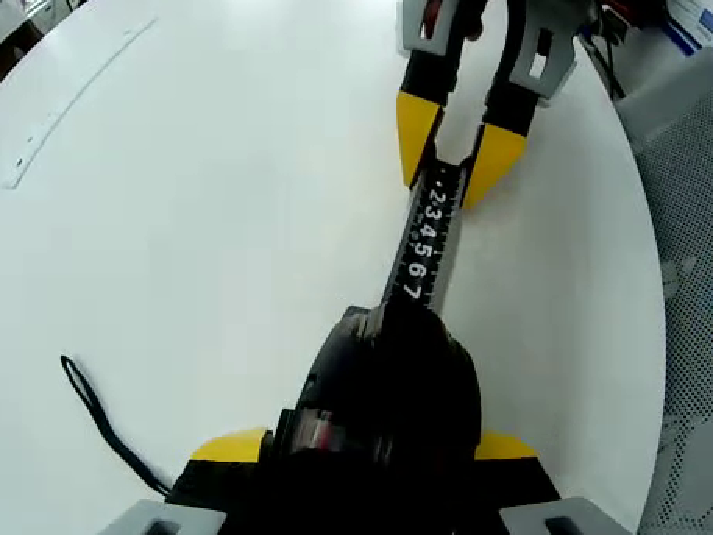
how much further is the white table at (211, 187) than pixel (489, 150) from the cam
4.5 centimetres

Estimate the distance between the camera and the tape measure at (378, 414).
6.8 centimetres

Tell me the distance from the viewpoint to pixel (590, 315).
15.8 centimetres

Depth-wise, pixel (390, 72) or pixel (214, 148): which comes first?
pixel (214, 148)

